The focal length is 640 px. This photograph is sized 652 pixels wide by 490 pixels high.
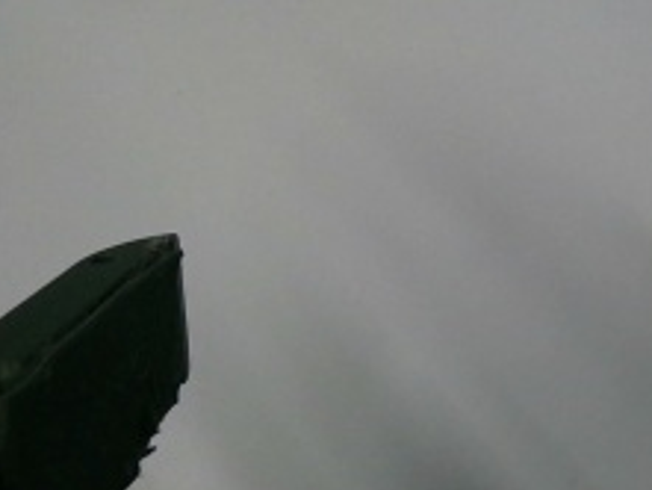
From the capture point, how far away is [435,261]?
0.167 m

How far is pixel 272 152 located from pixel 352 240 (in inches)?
1.60

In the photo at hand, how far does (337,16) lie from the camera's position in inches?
8.76

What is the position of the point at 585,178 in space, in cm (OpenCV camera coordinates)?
(7.3, -1.9, 17.1)

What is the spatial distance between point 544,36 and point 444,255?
8.9 centimetres

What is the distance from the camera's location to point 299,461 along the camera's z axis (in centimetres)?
14.9

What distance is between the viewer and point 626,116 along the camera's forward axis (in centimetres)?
17.9

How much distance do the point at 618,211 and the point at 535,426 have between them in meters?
0.063

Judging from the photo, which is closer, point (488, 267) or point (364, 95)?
point (488, 267)

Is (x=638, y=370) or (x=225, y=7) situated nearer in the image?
(x=638, y=370)

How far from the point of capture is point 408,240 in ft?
0.563

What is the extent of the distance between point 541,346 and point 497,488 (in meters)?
0.034

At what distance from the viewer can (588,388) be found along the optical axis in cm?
14.3

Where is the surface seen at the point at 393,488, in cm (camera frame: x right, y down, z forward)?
(1.5, 5.3, 14.1)

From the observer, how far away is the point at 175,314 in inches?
3.54

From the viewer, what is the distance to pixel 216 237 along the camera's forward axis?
184 mm

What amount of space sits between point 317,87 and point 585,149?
8.6 cm

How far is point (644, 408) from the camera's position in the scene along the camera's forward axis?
13.8 centimetres

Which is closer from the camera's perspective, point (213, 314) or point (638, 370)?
point (638, 370)

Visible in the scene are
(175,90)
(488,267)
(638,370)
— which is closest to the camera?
(638,370)

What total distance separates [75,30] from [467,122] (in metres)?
0.146

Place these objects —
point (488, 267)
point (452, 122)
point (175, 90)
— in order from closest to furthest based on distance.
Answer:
point (488, 267), point (452, 122), point (175, 90)

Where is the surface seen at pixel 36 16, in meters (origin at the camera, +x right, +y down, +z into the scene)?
(-0.104, -0.084, 0.248)
